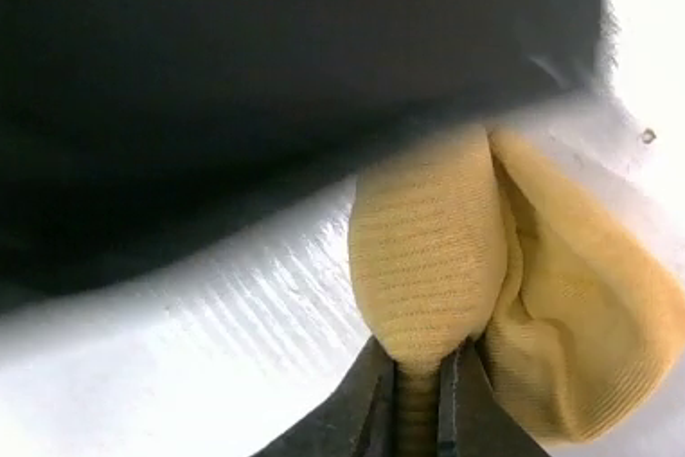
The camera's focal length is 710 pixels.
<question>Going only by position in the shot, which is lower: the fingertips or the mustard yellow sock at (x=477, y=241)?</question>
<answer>the fingertips</answer>
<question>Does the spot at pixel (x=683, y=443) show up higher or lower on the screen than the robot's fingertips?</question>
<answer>lower</answer>
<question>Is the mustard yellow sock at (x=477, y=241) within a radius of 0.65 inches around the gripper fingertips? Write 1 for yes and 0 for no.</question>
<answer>0</answer>
